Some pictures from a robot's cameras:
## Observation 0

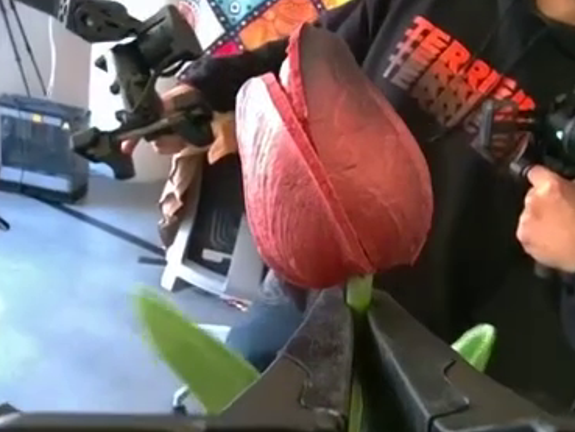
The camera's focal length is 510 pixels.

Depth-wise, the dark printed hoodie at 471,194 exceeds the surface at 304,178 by 19.7 in.
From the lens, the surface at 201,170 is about 51.2 in away.
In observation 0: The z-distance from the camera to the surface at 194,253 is 54.6 in.
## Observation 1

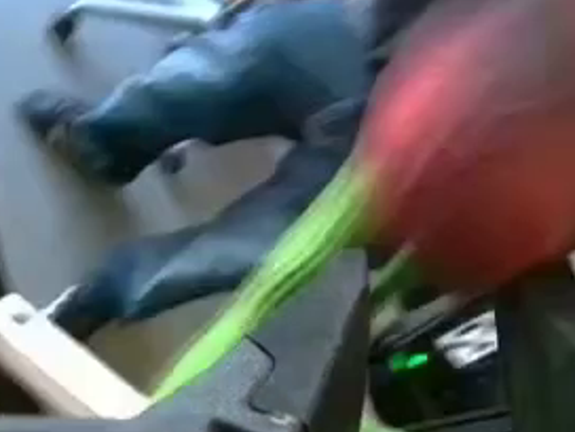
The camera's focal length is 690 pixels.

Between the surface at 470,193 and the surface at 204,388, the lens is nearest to the surface at 204,388.
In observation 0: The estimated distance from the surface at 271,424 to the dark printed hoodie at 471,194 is 23.8 in.
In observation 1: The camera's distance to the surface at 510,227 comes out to 3.7 in.
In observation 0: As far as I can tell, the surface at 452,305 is 24.7 in from the camera.
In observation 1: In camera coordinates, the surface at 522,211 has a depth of 3.7 in.
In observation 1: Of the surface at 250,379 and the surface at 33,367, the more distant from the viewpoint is the surface at 33,367.
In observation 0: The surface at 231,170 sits 50.2 in from the camera.
